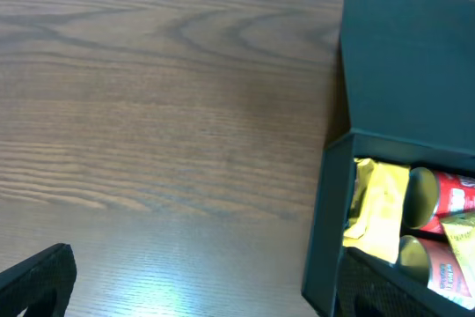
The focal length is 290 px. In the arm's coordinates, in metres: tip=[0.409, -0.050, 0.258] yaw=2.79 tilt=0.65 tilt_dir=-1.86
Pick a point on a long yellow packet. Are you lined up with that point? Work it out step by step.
Long yellow packet: pixel (462, 224)
Spot straight below the gripper: (212, 227)
Offset right in the image: about 0.241 m
Offset up in the image: about 0.008 m
Image right, in the arm's axes = (cos(yaw), sin(yaw)) = (cos(2.79), sin(2.79)) = (-0.939, 0.344)
Image up, in the arm's axes = (-sin(yaw), cos(yaw)) = (-0.344, -0.939)
Move = offset right * image right + offset up * image up = 0.241 * (-0.939, 0.344) + 0.008 * (-0.344, -0.939) = (-0.229, 0.075) m
Target = tip + move = (0.409, -0.050) + (-0.229, 0.075) = (0.180, 0.025) m
Distance to move = sqrt((-0.229)^2 + 0.075^2) = 0.241 m
Lined up (within 0.02 m)? 0.241 >= 0.02, so no
